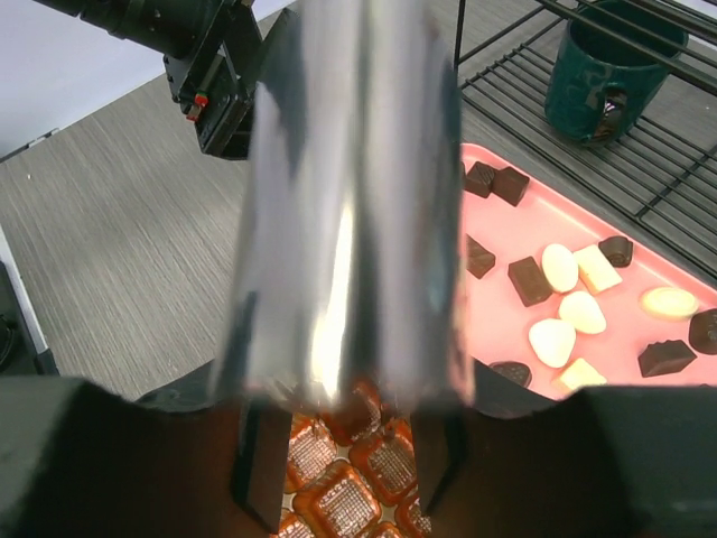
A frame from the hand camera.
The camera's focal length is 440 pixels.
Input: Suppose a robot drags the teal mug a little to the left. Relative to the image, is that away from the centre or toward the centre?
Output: Toward the centre.
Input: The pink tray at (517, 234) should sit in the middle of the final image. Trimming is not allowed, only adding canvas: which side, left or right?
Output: Right.
